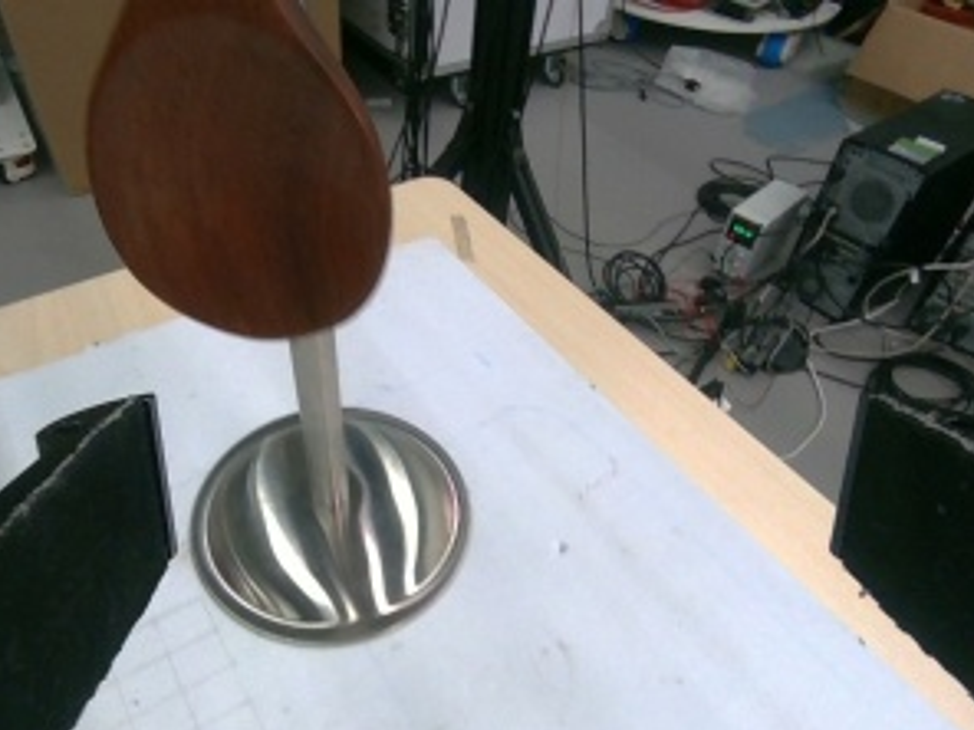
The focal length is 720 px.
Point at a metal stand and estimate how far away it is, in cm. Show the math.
Position in the image: (330, 514)
Endpoints: (218, 600), (407, 426)
Size in pixels = sqrt((407 - 218)**2 + (600 - 426)**2) = 257 px
Physical size ~ 14.1 cm
Depth = focal length * physical size / size in pixels = 720 * 14.1 / 257 = 39.5 cm
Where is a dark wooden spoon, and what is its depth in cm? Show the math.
Position in the image: (231, 149)
Endpoints: (90, 169), (383, 169)
Size in pixels = 383 - 90 = 293 px
Physical size ~ 7.0 cm
Depth = focal length * physical size / size in pixels = 720 * 7.0 / 293 = 17.2 cm
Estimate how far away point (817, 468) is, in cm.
125.5
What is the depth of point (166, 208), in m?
0.18
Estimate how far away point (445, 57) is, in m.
1.99
